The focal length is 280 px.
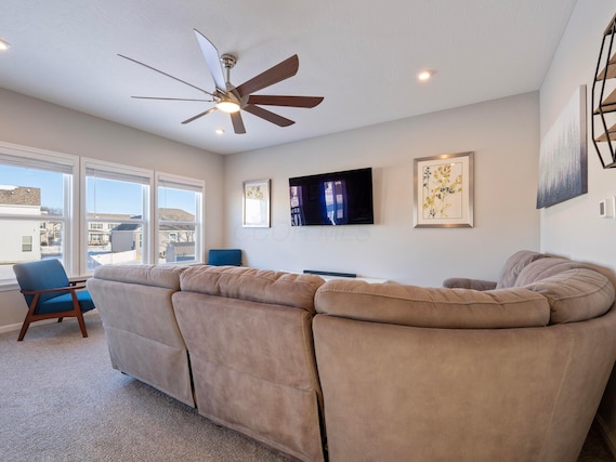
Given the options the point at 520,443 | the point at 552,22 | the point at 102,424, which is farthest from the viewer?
the point at 552,22

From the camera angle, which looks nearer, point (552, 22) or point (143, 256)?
point (552, 22)

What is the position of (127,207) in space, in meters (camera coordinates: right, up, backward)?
(-2.82, 0.37, -4.35)

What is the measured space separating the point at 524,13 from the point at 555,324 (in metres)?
2.32

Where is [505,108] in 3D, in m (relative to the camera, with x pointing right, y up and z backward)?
(2.31, 1.44, -3.37)

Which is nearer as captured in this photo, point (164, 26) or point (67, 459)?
point (67, 459)

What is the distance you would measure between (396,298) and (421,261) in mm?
3015

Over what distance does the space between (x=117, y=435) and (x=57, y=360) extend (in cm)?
145

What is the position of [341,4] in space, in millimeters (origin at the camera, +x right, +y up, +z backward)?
(237, 1605, -2014)

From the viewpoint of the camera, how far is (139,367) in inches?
77.0

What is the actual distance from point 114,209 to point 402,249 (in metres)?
4.25

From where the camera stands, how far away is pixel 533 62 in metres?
2.70

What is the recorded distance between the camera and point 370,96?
335cm

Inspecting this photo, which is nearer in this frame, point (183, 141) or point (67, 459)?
point (67, 459)

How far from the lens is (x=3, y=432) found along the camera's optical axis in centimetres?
163

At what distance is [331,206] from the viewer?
4.47 metres

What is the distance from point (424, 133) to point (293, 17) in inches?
94.3

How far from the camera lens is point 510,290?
110 centimetres

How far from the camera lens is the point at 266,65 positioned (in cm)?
271

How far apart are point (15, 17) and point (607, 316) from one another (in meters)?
3.98

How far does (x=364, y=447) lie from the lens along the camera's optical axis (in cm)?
117

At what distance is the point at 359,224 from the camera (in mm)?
4268

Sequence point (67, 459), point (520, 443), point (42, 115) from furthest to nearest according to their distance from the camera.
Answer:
point (42, 115)
point (67, 459)
point (520, 443)
